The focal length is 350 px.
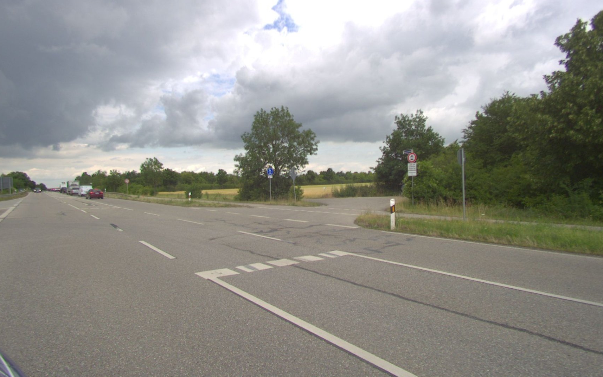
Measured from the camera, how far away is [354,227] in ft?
41.1

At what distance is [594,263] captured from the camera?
6.58 m

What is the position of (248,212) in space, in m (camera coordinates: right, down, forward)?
(-3.26, 1.40, 21.29)

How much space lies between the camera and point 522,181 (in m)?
17.9

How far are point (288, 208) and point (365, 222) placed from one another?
11.4 m

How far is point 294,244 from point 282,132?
86.7 feet

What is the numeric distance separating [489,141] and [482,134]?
122cm

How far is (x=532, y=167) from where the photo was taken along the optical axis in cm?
1648

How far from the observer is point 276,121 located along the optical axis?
31797mm

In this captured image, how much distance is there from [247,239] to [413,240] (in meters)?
4.50

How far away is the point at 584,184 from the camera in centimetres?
1632

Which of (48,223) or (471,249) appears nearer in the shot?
(471,249)

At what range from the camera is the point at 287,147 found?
1242 inches

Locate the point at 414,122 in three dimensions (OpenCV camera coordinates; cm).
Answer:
(1267, -729, 4043)

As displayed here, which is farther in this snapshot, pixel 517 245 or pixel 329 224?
pixel 329 224

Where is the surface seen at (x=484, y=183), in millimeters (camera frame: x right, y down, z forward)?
(10926, -318, 21651)

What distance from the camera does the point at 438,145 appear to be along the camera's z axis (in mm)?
38429

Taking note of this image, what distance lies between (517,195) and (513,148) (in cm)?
667

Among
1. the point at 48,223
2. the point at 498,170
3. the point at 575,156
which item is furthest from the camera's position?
the point at 498,170

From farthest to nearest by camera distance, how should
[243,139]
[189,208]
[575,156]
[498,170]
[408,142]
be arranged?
[408,142], [243,139], [189,208], [498,170], [575,156]

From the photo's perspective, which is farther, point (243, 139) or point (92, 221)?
point (243, 139)

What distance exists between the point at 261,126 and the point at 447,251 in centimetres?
2541

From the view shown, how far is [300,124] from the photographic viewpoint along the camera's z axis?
3320cm
